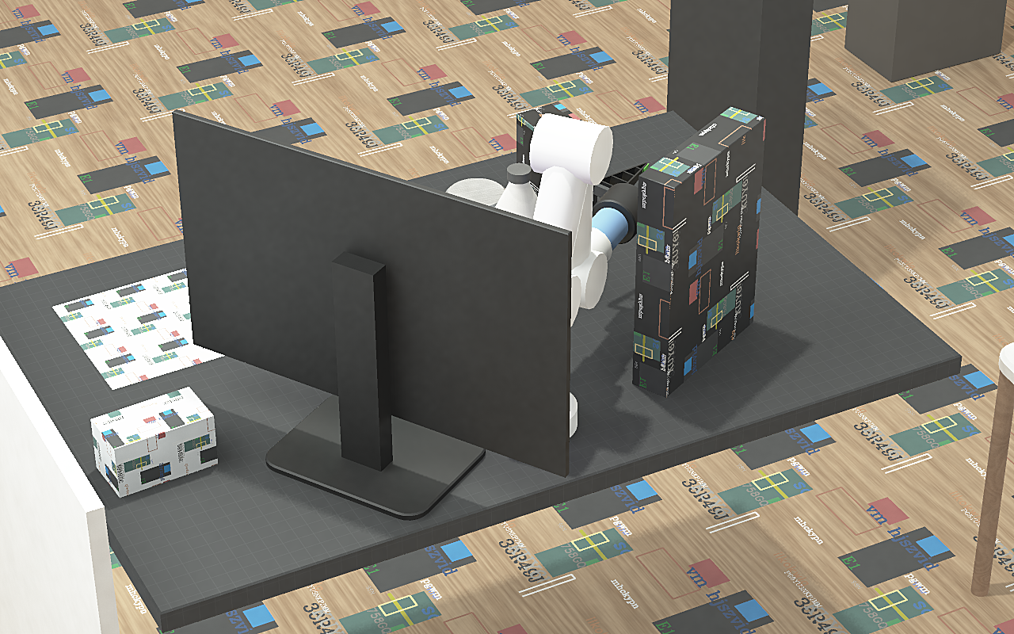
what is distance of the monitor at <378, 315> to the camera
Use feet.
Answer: 8.9 feet
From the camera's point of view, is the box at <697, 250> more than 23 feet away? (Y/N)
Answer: N
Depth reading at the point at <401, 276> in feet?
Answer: 8.8 feet
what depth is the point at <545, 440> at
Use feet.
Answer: 8.9 feet
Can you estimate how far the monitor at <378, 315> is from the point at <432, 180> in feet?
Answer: 2.3 feet
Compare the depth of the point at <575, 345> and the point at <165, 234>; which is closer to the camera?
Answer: the point at <575, 345>
